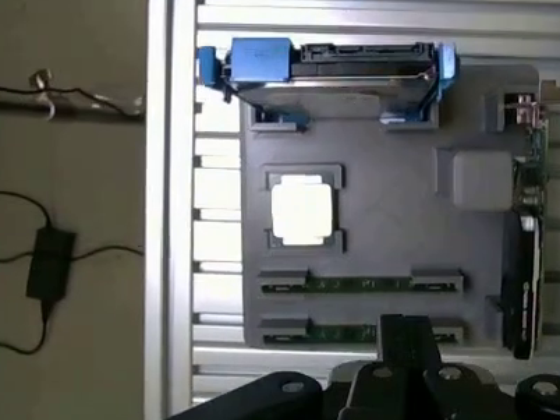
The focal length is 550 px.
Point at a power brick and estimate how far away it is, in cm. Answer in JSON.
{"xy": [52, 260], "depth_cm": 127.1}
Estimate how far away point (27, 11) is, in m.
1.281
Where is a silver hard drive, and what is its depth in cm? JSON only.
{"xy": [325, 64], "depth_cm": 25.0}
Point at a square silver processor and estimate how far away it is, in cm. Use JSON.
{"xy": [301, 210], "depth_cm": 38.8}
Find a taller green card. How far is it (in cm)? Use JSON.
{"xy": [525, 265], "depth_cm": 32.7}
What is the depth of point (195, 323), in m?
0.420
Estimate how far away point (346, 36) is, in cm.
40.6
